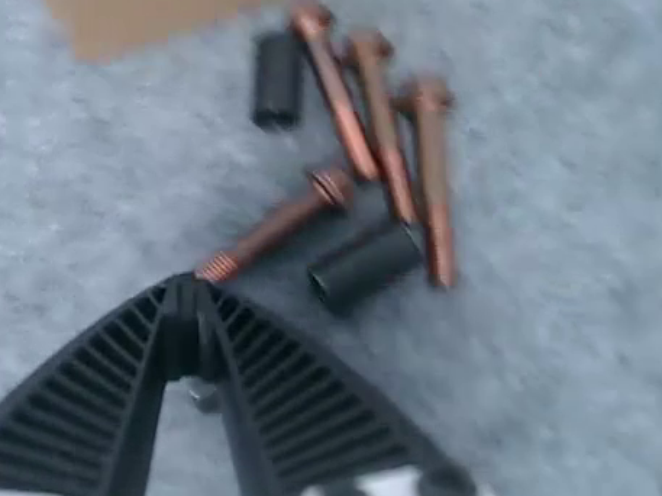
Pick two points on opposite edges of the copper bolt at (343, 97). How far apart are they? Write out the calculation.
True size: about 7.3 cm
Edges: (305, 5), (376, 178)
Size in the image = sqrt((376 - 305)^2 + (178 - 5)^2) = 187 px
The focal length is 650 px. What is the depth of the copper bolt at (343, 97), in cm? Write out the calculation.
Depth = focal length * true size / size in the image = 650 * 7.3 / 187 = 25.4 cm
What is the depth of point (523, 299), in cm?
21.4
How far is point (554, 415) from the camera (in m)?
0.20
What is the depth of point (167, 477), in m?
0.20
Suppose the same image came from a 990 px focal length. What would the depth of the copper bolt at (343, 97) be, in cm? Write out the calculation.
Depth = focal length * true size / size in the image = 990 * 7.3 / 187 = 38.6 cm
